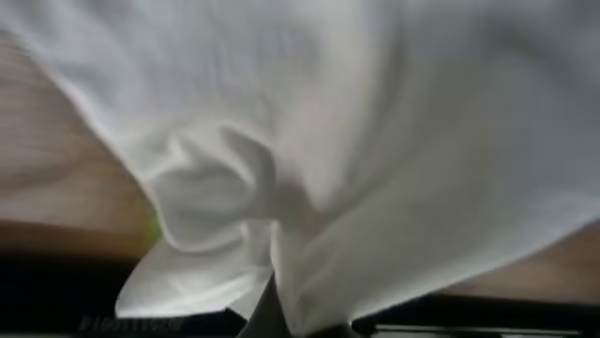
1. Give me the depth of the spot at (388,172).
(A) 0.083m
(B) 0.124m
B
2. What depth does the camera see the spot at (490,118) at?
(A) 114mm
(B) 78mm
A
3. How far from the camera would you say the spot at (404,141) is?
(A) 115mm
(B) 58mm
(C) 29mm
A
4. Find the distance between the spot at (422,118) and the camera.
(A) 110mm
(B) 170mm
A
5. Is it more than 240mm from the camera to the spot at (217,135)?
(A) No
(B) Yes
A
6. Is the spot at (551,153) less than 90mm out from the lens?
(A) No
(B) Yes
A
